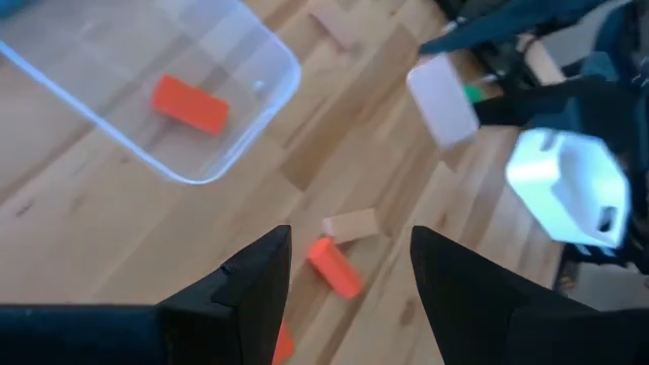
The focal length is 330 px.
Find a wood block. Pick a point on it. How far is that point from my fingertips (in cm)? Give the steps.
Where the fingertips would meet: at (357, 243), depth: about 11.0 cm
Wood block: at (352, 226), depth: about 35.9 cm
Ahead = object depth - fingertip depth = 35.9 - 11.0 = 24.9 cm
Right of the fingertips: about 1.8 cm
Down from the fingertips: about 2.5 cm
Total distance = sqrt(ahead^2 + right^2 + down^2) = sqrt(24.9^2 + 1.8^2 + 2.5^2) = 25.1 cm
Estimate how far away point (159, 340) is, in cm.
3.5
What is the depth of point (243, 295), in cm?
6.2
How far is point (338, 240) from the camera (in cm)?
35.2
